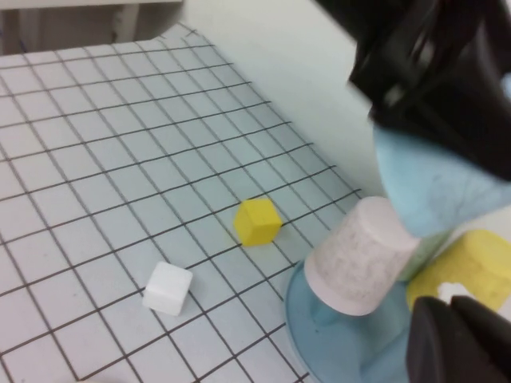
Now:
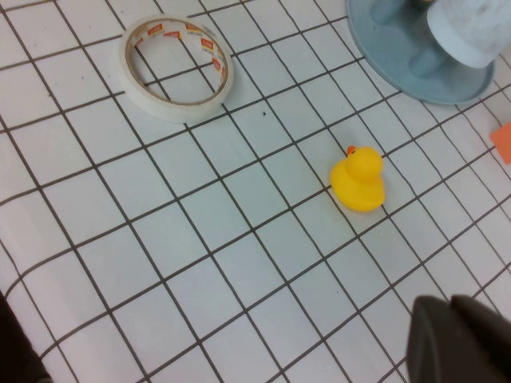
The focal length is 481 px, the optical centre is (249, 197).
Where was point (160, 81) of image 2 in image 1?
out of view
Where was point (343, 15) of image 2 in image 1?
[282, 321]
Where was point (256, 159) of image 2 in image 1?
out of view
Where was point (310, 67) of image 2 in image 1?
out of view
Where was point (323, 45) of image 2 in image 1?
[262, 367]
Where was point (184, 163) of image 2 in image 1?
out of view
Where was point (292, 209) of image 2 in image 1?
out of view
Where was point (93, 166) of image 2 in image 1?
out of view
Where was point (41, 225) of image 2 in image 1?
out of view
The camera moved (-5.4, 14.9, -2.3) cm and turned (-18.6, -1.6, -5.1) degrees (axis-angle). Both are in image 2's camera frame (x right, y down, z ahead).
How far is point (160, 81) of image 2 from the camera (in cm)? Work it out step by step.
In image 1: out of view, so can't triangulate
Depth by eye ≈ 38.1 cm
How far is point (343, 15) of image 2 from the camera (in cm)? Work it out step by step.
In image 1: (282, 321)
Lens distortion: small
Without the rotation = (282, 321) rotated by (18.6, 1.6, 5.1) degrees = (290, 165)
Shift in y = 165 - 15 = 150 px
Pixels from centre = 165 - 197 = -32 px
Depth = (focal length * move down - pixels from centre * move ahead) / shift = (481 * 14.9 - (-32) * (-2.3)) / 150 = (7166.9 - 73.6) / 150 = 7093.3 / 150 = 47.3 cm
